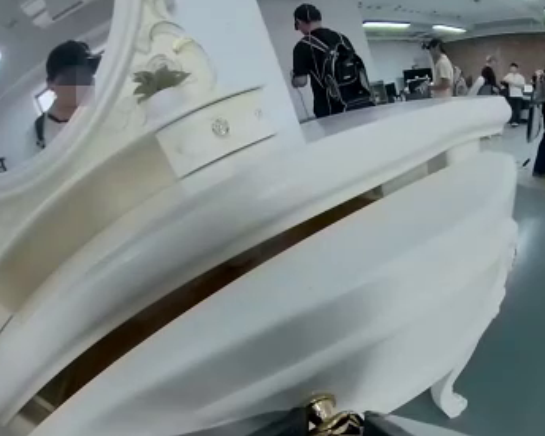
| pixel (209, 107) z distance from camera | 0.366 metres. |
| estimated depth of pixel (466, 135) | 0.159 metres. |
| direct distance the curved table leg near (450, 397)–pixel (209, 107) | 0.798 metres. |
